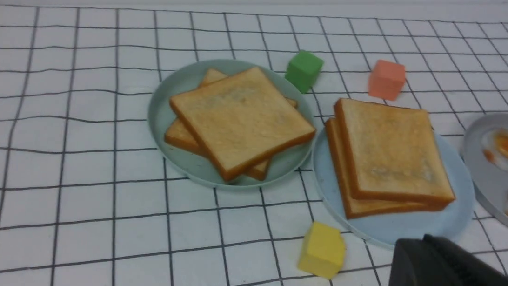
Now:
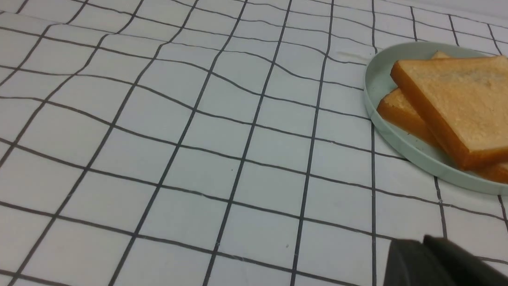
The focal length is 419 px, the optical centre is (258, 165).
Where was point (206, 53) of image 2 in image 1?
[1, 128]
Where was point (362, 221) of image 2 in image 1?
[161, 244]
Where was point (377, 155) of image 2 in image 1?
[168, 181]
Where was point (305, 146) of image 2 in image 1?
[108, 193]
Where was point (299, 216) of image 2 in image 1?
[112, 258]
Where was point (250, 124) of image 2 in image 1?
[57, 187]
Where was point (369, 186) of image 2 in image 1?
[164, 211]
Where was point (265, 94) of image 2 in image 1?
[66, 151]
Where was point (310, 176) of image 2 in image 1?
[116, 219]
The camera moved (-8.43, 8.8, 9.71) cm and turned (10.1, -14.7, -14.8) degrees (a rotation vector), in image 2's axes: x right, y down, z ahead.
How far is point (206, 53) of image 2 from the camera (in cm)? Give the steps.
In image 1: (1, 128)
Lens distortion: small
Without the rotation = (1, 128) rotated by (-10.1, 14.7, 14.8) degrees = (139, 157)
Disparity in y = 157 - 53 = 104 px
Pixels from centre = 157 - 165 = -8 px
Depth = (focal length · move down - pixels from centre · move ahead) / disparity = (419 · 8.8 - (-8) · 9.71) / 104 = (3687.2 - (-77.68)) / 104 = 3764.88 / 104 = 36.2 cm
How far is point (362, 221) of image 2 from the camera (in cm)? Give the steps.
In image 1: (161, 244)
Lens distortion: small
Without the rotation = (161, 244) rotated by (-10.1, 14.7, 14.8) degrees = (241, 305)
Disparity in x = 241 - 362 = -121 px
Pixels from centre = 241 - 258 = -17 px
Depth = (focal length · move right - pixels from centre · move ahead) / disparity = (419 · (-8.43) - (-17) · 9.71) / (-121) = (-3532.17 - (-165.07)) / (-121) = -3367.1 / (-121) = 27.8 cm
